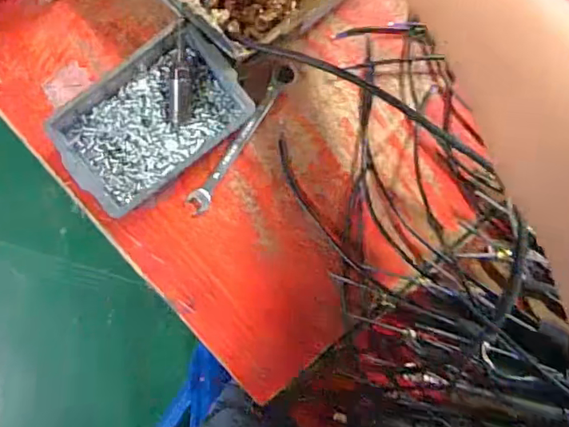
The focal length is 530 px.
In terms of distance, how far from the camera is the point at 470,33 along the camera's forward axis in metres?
0.317

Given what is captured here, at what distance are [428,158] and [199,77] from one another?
0.215m

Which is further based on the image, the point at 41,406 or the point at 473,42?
the point at 41,406

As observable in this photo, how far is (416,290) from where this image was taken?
47.7 centimetres

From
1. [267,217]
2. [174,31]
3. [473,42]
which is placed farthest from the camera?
[267,217]

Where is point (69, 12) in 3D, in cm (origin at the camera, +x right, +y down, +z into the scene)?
(-18.7, -17.6, 44.4)

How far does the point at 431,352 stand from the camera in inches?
18.88

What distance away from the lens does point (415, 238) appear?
18.98 inches

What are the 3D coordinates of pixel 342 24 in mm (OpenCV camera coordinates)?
(51, -170, 481)

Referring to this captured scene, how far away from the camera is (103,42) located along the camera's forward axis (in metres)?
0.447

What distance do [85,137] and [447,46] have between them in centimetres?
28.0

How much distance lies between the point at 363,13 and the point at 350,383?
0.337m

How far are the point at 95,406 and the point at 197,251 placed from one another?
1.011 metres

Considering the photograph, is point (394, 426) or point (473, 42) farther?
point (394, 426)

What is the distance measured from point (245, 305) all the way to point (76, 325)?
0.975 metres

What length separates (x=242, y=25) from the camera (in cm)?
44.8

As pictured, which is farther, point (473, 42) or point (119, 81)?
point (119, 81)

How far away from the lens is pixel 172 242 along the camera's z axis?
1.516ft

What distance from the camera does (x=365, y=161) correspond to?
48.1 cm

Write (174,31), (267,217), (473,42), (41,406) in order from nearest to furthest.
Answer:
(473,42)
(174,31)
(267,217)
(41,406)

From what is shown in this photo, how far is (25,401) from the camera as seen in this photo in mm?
1249

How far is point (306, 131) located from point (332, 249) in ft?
0.354

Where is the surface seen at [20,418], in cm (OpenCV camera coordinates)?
(-64.5, 50.2, 124.4)
